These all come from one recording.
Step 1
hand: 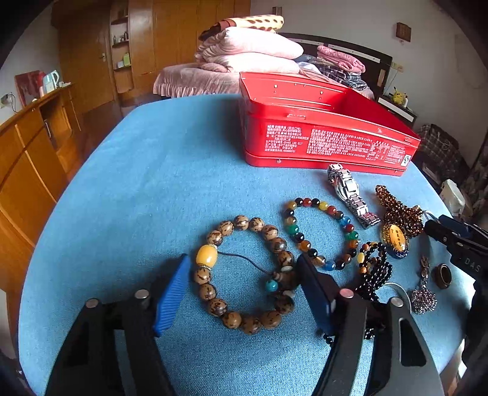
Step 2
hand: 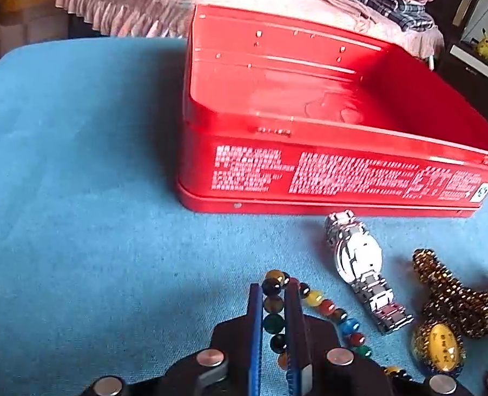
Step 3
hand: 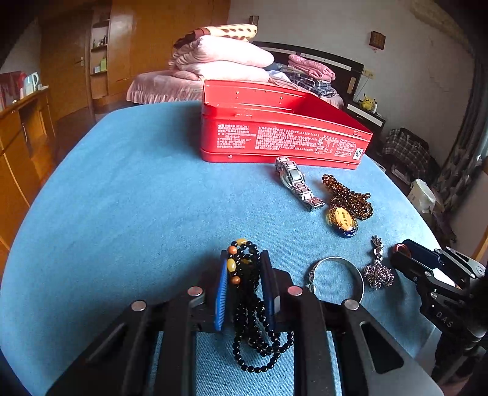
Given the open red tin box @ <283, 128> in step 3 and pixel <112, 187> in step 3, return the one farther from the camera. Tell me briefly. It would be the open red tin box @ <283, 128> in step 3.
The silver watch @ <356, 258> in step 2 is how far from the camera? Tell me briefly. Estimated at 16.8 centimeters.
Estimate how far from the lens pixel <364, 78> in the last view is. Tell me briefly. Somewhere near 154.6 centimeters.
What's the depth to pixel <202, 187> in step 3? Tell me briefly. Depth: 17.8 centimeters.
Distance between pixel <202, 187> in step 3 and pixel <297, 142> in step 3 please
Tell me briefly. They're about 12.5 centimeters apart.
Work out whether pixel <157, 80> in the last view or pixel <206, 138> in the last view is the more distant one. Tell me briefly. Pixel <157, 80> in the last view is further.
